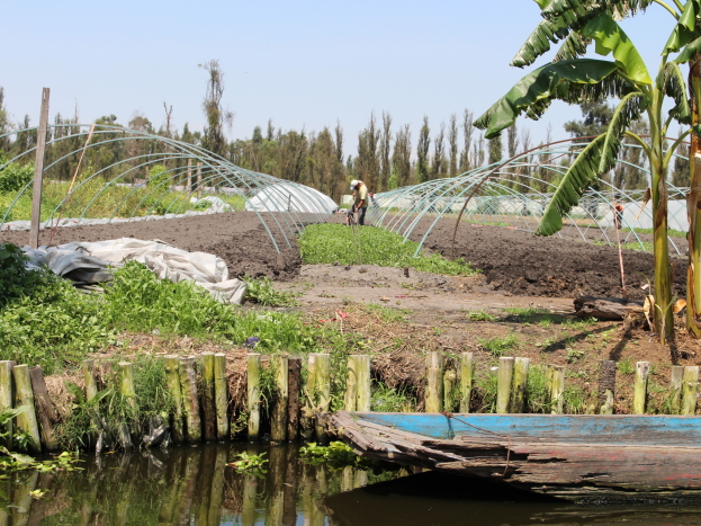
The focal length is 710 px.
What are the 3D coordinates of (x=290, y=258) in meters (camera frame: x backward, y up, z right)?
(-14.24, 0.09, -1.18)

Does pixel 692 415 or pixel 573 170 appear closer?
pixel 692 415

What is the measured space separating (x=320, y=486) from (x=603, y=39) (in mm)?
5352

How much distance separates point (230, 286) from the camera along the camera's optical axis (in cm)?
906

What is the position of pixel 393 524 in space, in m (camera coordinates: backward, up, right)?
(-4.62, -1.69, 0.28)

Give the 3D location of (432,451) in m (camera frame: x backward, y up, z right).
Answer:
(-4.49, -1.18, 0.52)

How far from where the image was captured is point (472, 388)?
19.7 ft

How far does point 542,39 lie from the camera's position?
25.7 ft

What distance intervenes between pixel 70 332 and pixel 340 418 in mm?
3186

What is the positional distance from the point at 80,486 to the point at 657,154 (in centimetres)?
608

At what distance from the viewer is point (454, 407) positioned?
19.8ft

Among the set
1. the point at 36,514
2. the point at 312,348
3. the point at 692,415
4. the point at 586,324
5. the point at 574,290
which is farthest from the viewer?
the point at 574,290

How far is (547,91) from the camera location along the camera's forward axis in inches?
293

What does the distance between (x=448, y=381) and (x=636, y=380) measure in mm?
1598

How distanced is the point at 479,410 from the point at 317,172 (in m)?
45.3

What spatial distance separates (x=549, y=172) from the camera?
48.9 metres

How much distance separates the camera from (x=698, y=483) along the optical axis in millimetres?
4752

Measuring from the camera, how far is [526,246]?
2076 centimetres

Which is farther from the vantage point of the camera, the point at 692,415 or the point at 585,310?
the point at 585,310

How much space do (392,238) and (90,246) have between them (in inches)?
415

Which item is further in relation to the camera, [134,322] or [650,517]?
[134,322]

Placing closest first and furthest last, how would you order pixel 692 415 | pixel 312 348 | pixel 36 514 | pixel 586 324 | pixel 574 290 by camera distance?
1. pixel 36 514
2. pixel 692 415
3. pixel 312 348
4. pixel 586 324
5. pixel 574 290

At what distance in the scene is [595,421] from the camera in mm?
5245
